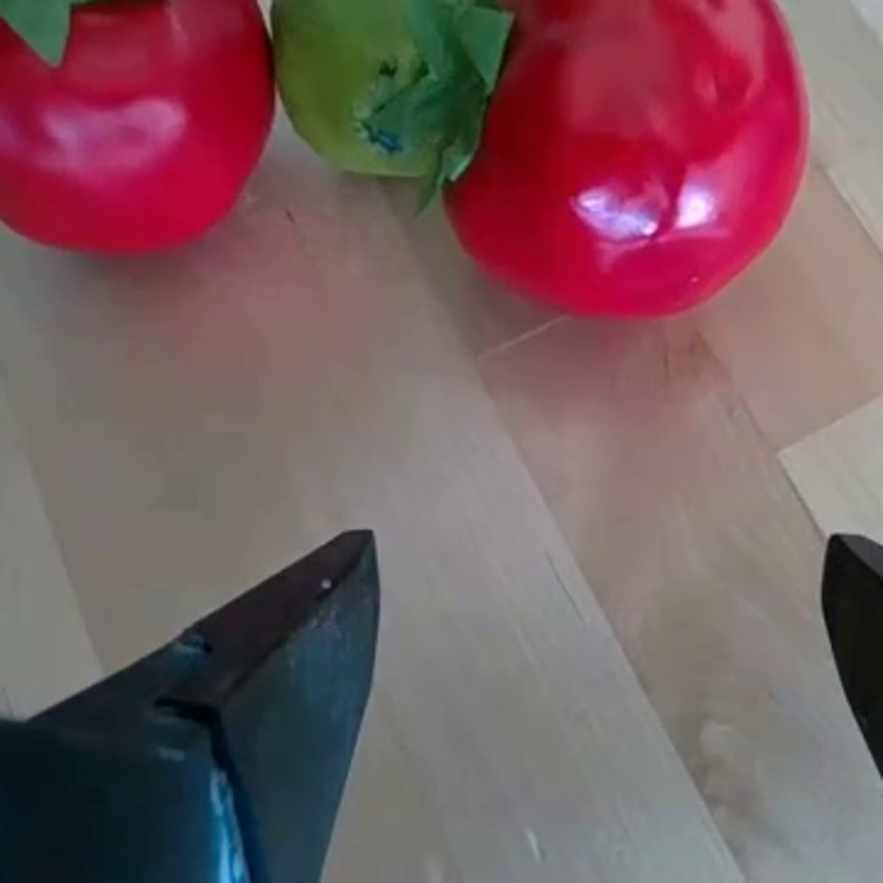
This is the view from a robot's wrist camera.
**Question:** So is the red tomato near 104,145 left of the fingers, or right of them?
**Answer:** Left, I think.

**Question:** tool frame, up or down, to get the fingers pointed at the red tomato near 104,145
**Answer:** Shift up.

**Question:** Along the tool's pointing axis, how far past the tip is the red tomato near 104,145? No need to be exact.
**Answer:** Estimated 5cm.

